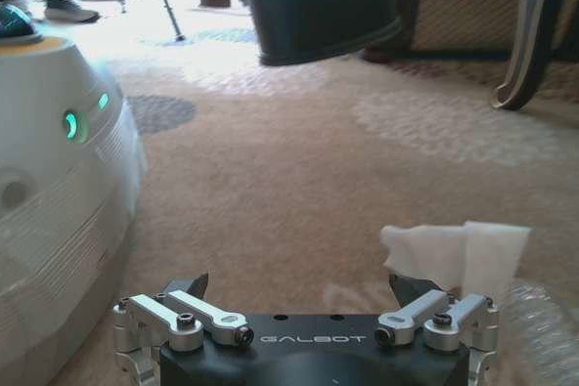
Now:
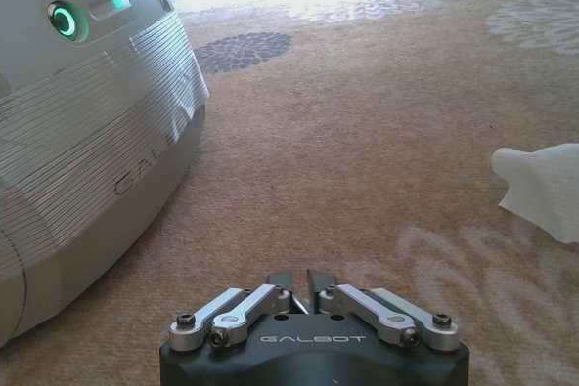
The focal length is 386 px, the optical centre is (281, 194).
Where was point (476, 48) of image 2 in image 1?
[350, 134]
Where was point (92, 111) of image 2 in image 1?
[88, 201]
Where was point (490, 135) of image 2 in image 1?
[371, 209]
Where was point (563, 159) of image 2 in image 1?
[424, 236]
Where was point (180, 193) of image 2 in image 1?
[126, 261]
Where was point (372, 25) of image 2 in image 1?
[265, 102]
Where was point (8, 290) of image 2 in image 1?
[11, 371]
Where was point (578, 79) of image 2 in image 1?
[419, 167]
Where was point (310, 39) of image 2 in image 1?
[213, 109]
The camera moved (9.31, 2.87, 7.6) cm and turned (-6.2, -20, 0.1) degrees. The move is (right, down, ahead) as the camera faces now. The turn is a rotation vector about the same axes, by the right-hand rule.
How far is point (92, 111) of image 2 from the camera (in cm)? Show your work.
Match in image 1: (88, 201)
Lens distortion: small
Without the rotation = (88, 201) rotated by (6.2, 20, -0.1) degrees = (236, 160)
Disparity in x = 236 - 92 = 144 px
Pixels from centre = 236 - 281 = -45 px
Depth = (focal length * move right - pixels from centre * move ahead) / disparity = (386 * 9.31 - (-45) * 7.6) / 144 = (3593.66 - (-342)) / 144 = 3935.66 / 144 = 27.3 cm
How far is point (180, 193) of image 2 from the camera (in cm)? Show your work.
Match in image 1: (126, 261)
Lens distortion: small
Without the rotation = (126, 261) rotated by (6.2, 20, -0.1) degrees = (269, 215)
Disparity in x = 269 - 180 = 89 px
Pixels from centre = 269 - 281 = -12 px
Depth = (focal length * move right - pixels from centre * move ahead) / disparity = (386 * 9.31 - (-12) * 7.6) / 89 = (3593.66 - (-91.2)) / 89 = 3684.86 / 89 = 41.4 cm
